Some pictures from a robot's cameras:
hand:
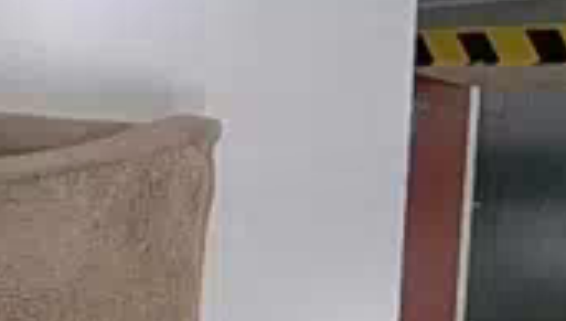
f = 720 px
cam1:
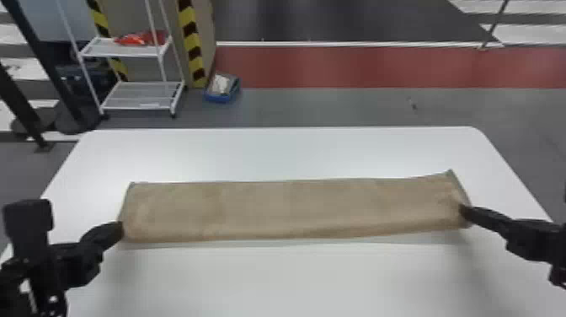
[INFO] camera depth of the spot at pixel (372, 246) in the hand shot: 18 inches
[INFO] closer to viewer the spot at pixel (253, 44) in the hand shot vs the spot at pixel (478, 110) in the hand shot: the spot at pixel (253, 44) in the hand shot
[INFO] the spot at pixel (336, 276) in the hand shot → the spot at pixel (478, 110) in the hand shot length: 106 inches
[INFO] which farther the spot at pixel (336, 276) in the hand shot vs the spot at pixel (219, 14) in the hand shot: the spot at pixel (336, 276) in the hand shot
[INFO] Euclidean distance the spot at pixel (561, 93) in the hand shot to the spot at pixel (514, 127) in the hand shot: 34 inches
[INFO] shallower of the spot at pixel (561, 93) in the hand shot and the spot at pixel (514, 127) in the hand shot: the spot at pixel (514, 127) in the hand shot
